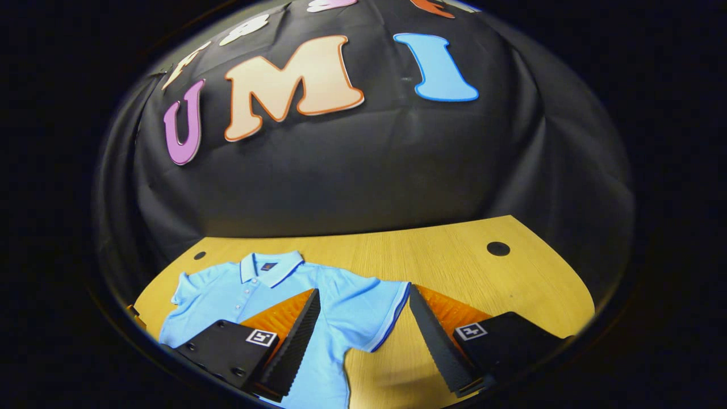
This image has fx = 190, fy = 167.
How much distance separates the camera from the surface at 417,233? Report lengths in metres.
0.425 metres

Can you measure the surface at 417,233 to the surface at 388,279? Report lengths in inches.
6.8 inches

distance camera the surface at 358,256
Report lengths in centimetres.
37.4 centimetres

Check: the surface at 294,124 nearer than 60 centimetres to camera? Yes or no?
Yes

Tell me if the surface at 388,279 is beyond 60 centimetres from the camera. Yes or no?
No

